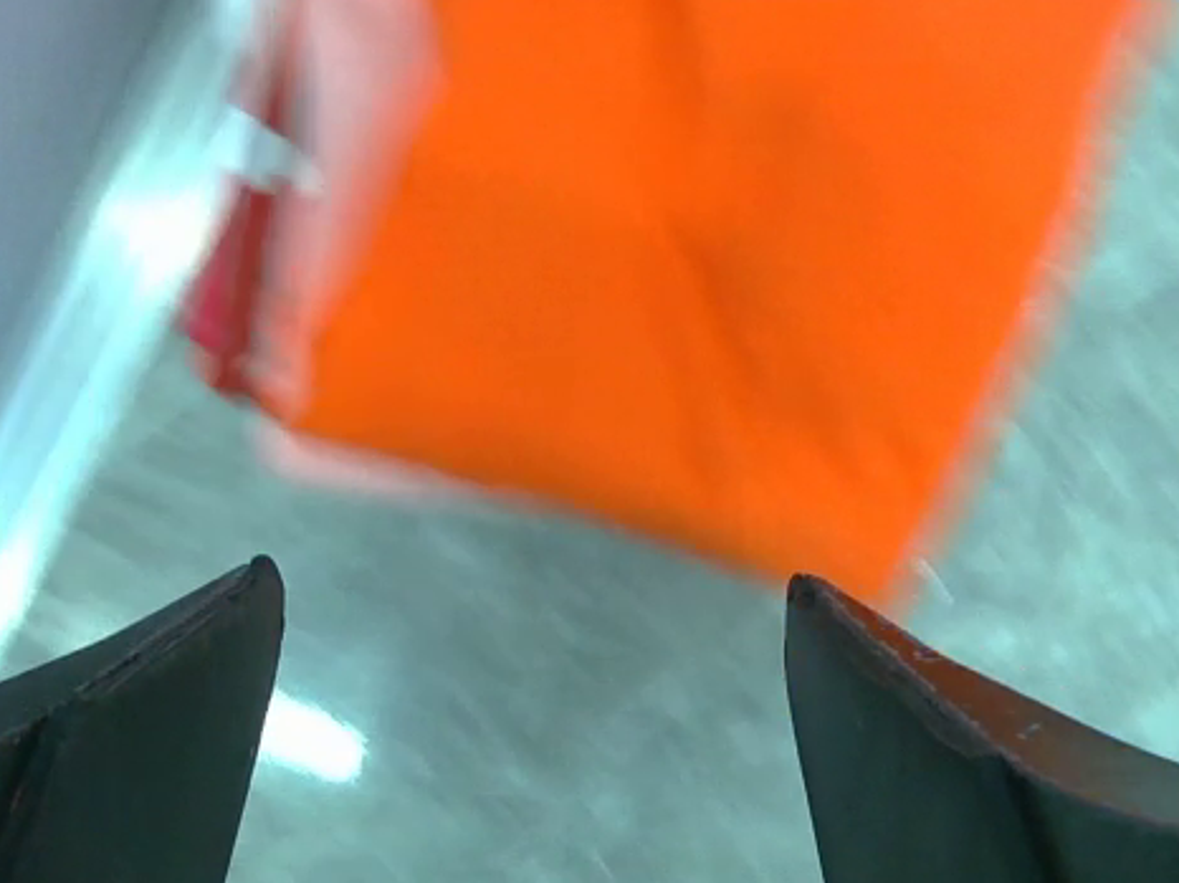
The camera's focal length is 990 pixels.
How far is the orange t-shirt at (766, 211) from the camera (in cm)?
31.0
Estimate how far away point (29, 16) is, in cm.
27.5
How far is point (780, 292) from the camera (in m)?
0.307
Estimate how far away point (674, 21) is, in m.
0.287
